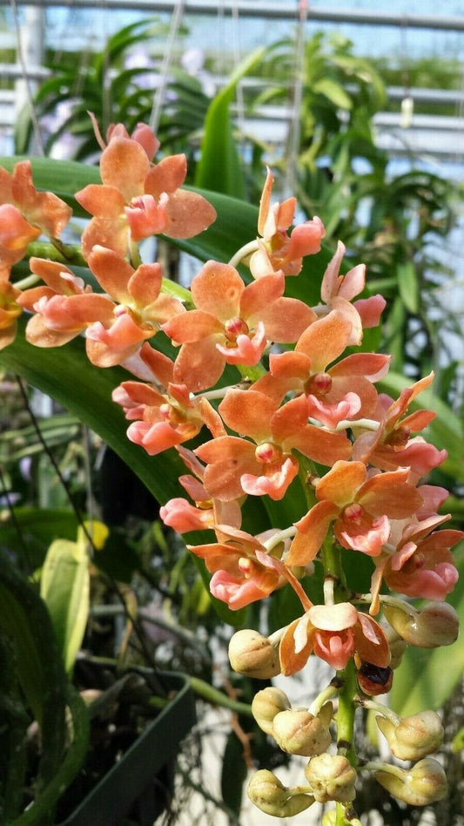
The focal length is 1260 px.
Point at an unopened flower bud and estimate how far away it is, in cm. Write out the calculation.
Pixel: (425, 624)
Endpoints: (387, 619), (458, 628)
Apparent size = √((458 - 387)² + (628 - 619)²) = 72 px
Real size ≈ 1.6 cm
Depth = focal length · real size / apparent size = 1260 · 1.6 / 72 = 28.0 cm
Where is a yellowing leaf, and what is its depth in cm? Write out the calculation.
Pixel: (66, 595)
Endpoints: (64, 539), (70, 672)
Apparent size = √((70 - 64)² + (672 - 539)²) = 133 px
Real size ≈ 4.6 cm
Depth = focal length · real size / apparent size = 1260 · 4.6 / 133 = 43.6 cm
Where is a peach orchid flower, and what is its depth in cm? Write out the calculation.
Pixel: (265, 446)
Endpoints: (202, 460), (343, 434)
Apparent size = √((343 - 202)² + (460 - 434)²) = 143 px
Real size ≈ 3.1 cm
Depth = focal length · real size / apparent size = 1260 · 3.1 / 143 = 27.3 cm
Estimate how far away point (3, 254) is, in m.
0.304
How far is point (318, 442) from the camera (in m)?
0.277
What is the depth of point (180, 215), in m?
0.300
